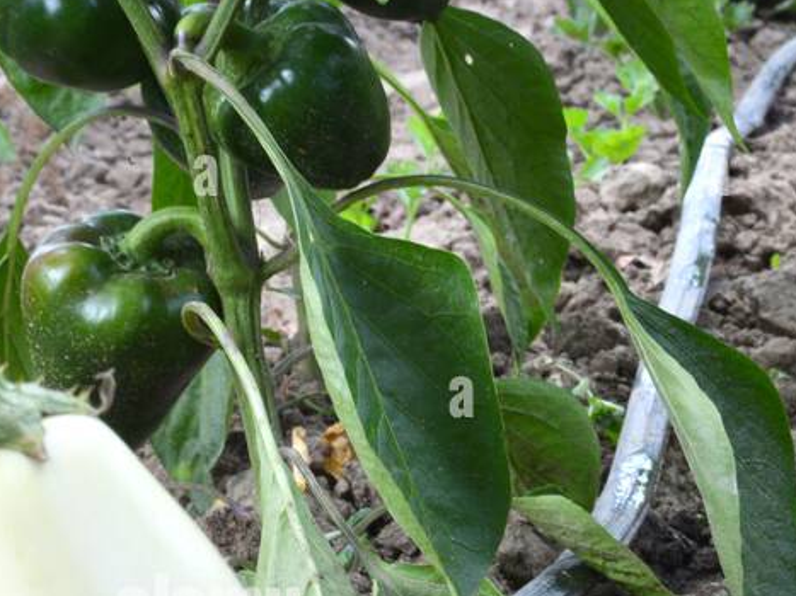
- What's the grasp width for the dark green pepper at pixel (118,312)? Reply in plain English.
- The span of the dark green pepper at pixel (118,312) from edge to edge is 64 mm.
